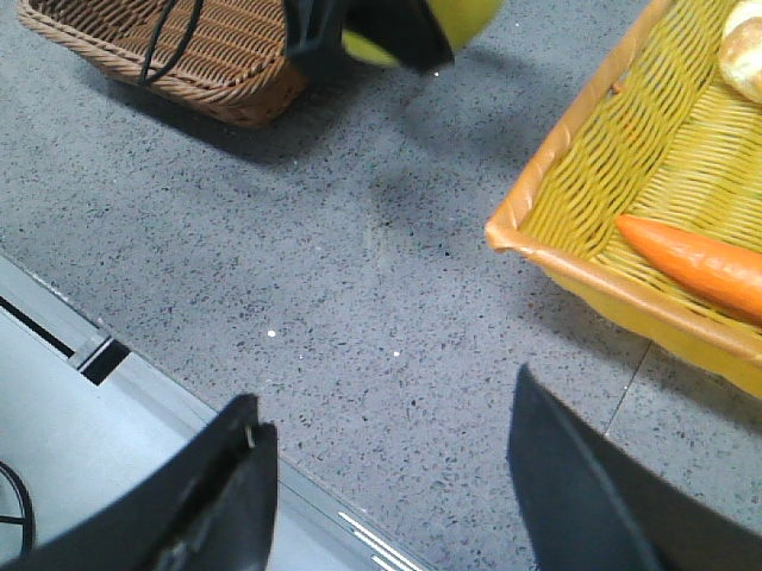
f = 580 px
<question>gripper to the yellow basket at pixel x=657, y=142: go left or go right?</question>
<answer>Right</answer>
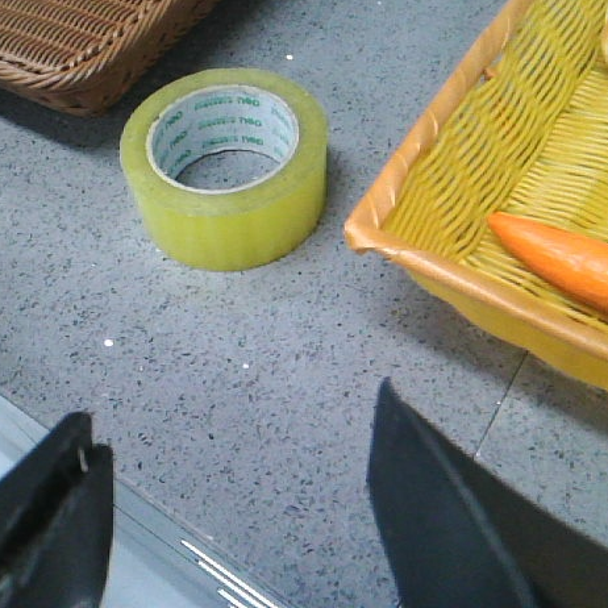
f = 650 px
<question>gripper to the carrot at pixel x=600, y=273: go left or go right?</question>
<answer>Right</answer>
